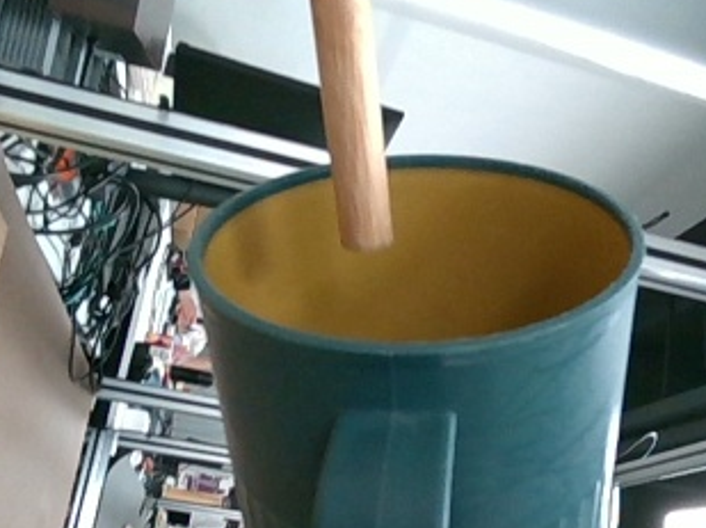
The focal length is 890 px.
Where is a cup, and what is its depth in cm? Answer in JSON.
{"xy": [423, 389], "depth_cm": 12.1}
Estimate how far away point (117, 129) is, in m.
0.748
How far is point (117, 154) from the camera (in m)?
0.764
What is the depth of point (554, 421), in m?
0.129
